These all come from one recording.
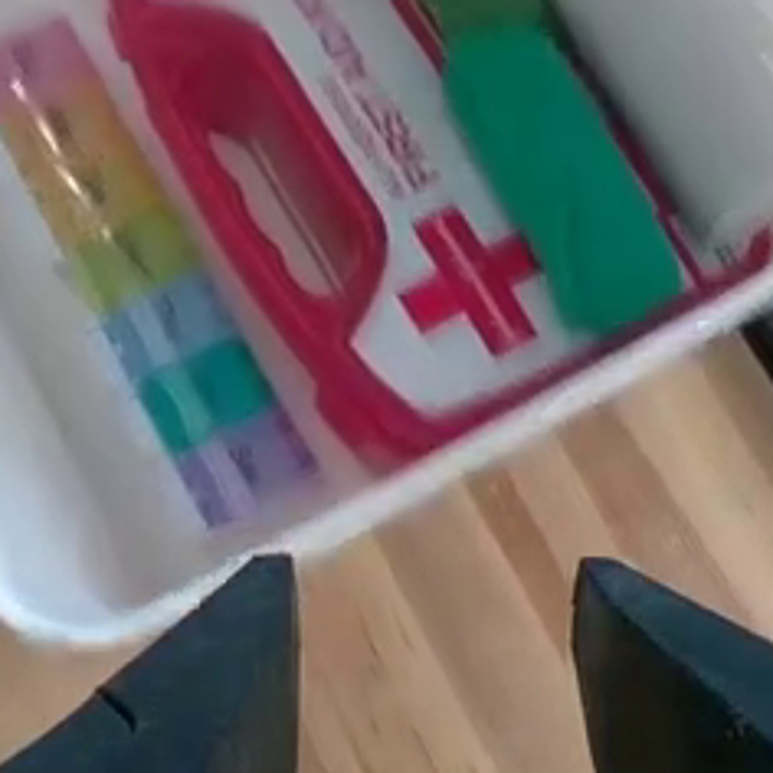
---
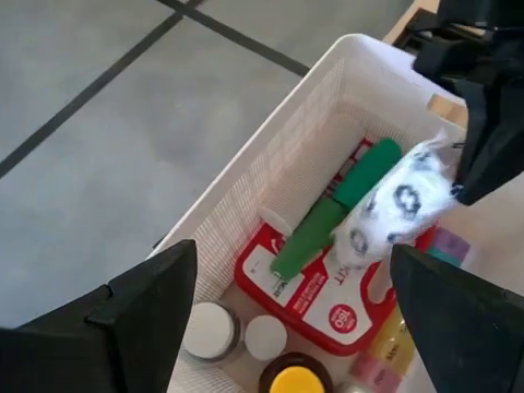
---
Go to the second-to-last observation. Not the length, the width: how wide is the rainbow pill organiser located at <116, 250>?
That'd be about 4.6 cm.

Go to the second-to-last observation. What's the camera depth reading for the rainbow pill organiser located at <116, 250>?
It's roughly 42.9 cm from the lens.

